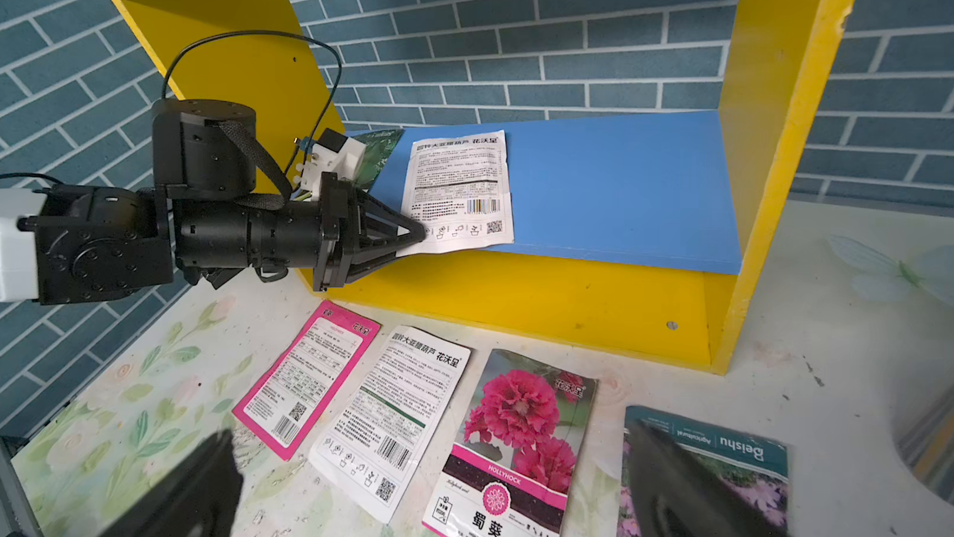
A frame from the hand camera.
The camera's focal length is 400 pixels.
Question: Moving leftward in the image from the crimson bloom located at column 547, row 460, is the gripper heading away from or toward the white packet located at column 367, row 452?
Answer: Toward.

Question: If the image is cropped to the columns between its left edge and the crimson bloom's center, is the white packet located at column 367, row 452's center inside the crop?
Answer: Yes.

